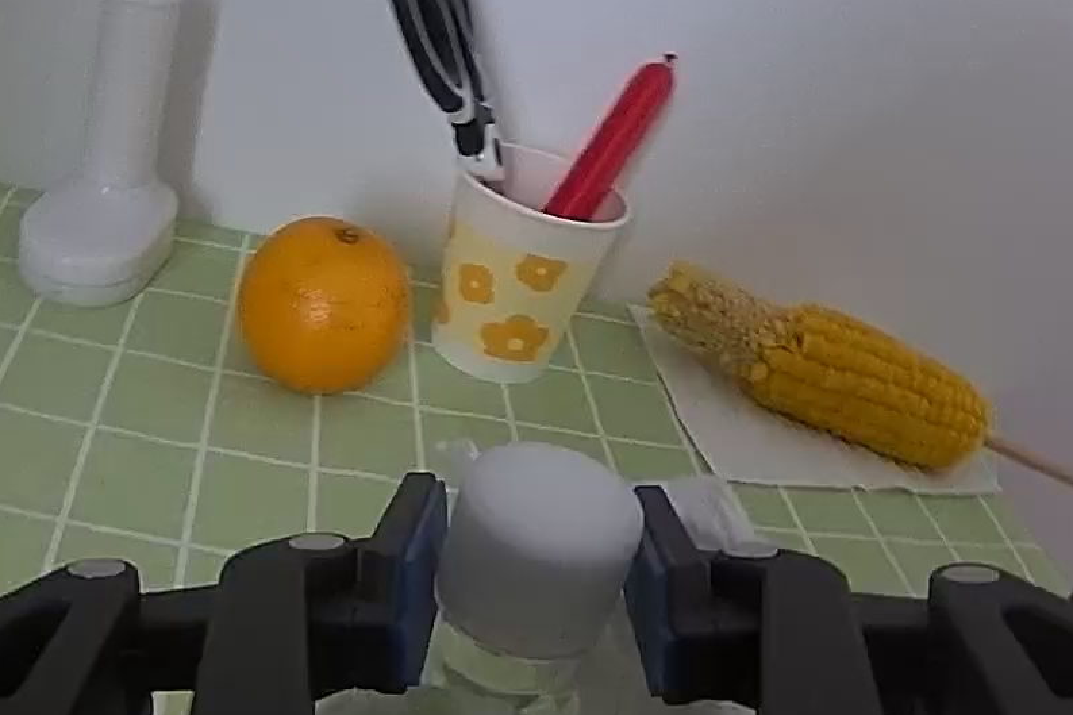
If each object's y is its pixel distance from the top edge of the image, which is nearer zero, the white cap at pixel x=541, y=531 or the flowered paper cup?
the flowered paper cup
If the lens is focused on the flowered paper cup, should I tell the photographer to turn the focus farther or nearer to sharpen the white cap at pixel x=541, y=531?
nearer
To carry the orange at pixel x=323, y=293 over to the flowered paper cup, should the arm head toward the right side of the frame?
yes
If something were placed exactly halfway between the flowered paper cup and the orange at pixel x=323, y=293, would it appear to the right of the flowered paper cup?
no
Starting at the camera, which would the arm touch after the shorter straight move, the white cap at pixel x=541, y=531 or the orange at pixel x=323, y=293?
the white cap
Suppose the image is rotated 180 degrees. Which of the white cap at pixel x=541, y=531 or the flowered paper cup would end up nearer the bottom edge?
the flowered paper cup
